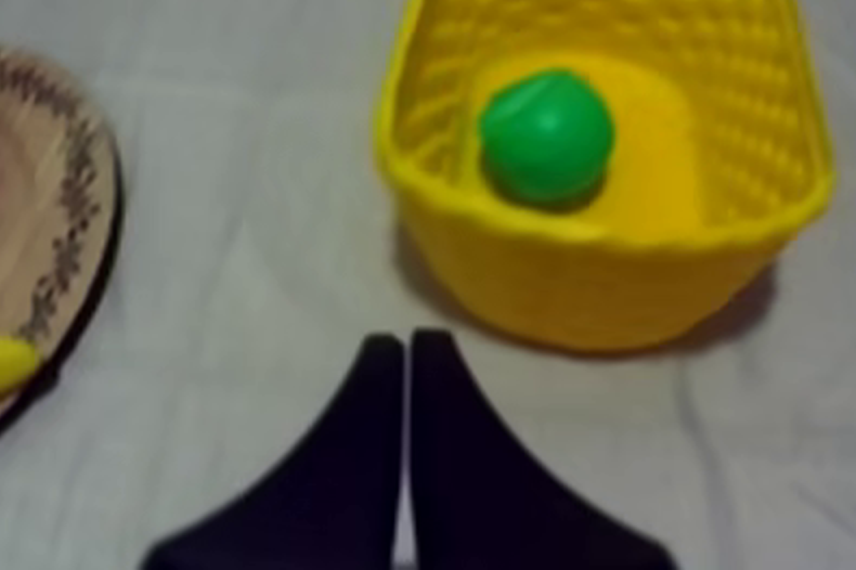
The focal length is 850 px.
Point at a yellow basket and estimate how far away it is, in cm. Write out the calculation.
Pixel: (620, 280)
Edges: (386, 71), (834, 183)
Size in the image = √((834 − 386)² + (183 − 71)²) = 462 px
Actual size ≈ 17.9 cm
Depth = focal length × actual size / size in the image = 850 × 17.9 / 462 = 32.9 cm
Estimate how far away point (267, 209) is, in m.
0.41
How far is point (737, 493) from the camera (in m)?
0.32
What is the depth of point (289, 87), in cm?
46.9
